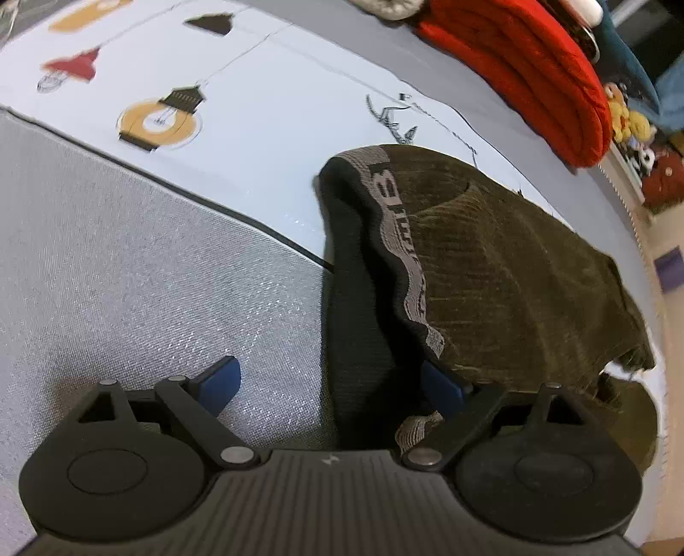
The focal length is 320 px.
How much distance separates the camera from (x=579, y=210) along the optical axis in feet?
1.809

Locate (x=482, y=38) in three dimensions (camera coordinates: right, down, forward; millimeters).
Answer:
(313, -524, 463)

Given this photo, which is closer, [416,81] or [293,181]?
[293,181]

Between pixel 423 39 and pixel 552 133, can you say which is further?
pixel 552 133

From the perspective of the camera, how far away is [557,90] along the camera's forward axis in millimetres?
476

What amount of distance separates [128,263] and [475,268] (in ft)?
0.789

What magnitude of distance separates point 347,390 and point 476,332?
0.374 ft

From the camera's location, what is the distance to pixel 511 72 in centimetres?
50.6

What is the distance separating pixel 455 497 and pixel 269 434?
0.123m

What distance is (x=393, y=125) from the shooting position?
298 millimetres

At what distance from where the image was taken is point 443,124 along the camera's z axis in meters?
0.351

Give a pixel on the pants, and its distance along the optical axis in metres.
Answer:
[505,273], 0.250 metres

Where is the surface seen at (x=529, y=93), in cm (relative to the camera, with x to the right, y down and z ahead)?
(44.9, -44.4, 52.8)

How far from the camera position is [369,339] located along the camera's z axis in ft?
0.585

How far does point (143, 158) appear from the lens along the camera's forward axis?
0.168m

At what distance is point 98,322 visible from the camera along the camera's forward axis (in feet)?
0.426

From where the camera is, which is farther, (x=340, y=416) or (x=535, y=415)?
(x=340, y=416)

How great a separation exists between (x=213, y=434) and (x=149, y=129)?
207 millimetres

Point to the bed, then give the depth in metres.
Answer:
[128, 278], 0.144 metres
